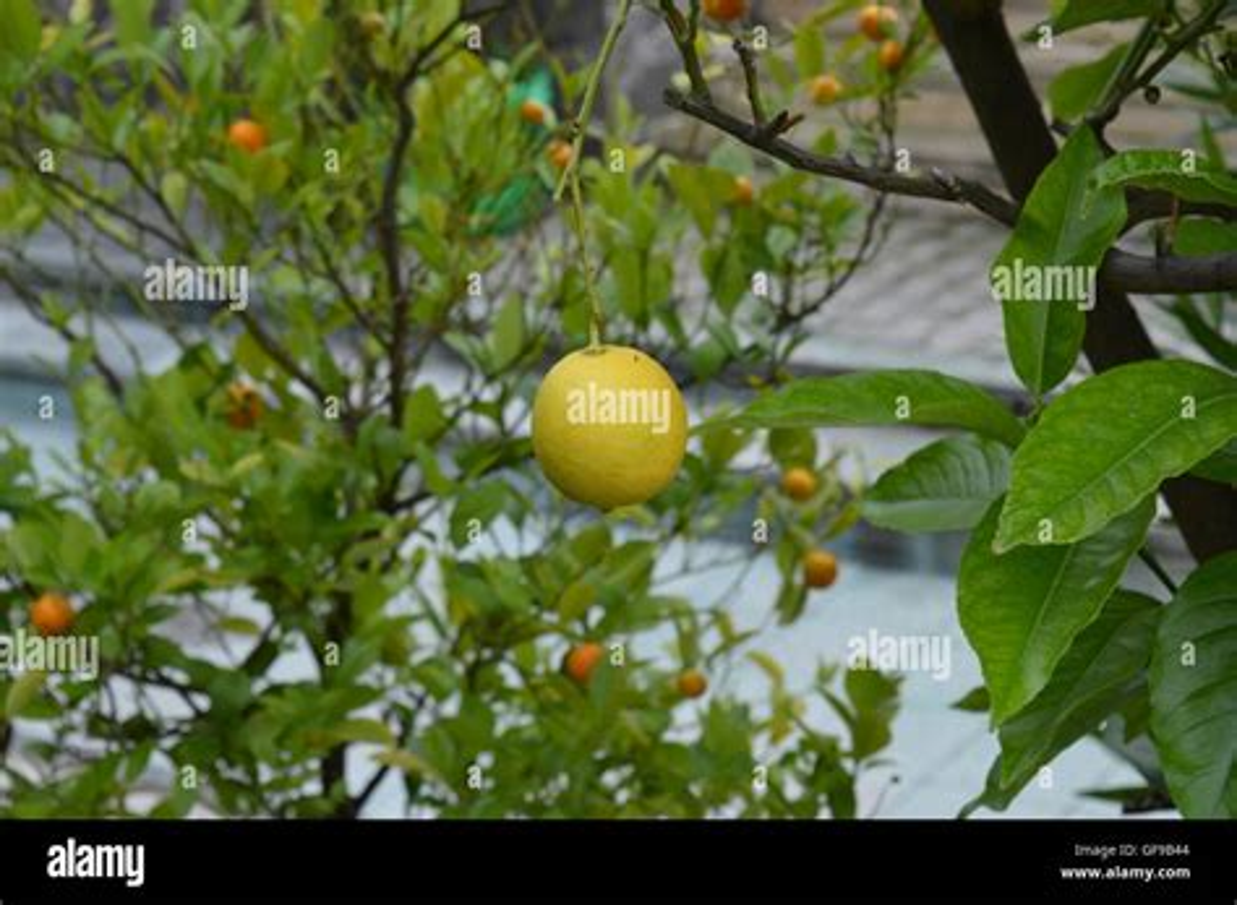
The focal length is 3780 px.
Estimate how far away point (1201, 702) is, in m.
1.64
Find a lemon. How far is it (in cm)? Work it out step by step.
Pixel: (609, 426)
Edge pixels: (591, 348), (627, 504)
Size in pixels = sqrt((627 - 591)^2 + (504 - 348)^2) = 160 px
Physical size ≈ 6.1 cm
Distance = focal length * physical size / size in pixels = 3780 * 6.1 / 160 = 144.1 cm
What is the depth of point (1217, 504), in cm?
201.7
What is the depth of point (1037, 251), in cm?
167.9
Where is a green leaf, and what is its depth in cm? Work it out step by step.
Pixel: (883, 405)
Edge pixels: (716, 423), (1021, 423)
Size in pixels = 1021 - 716 = 305 px
Physical size ≈ 13.3 cm
Distance = focal length * physical size / size in pixels = 3780 * 13.3 / 305 = 164.8 cm
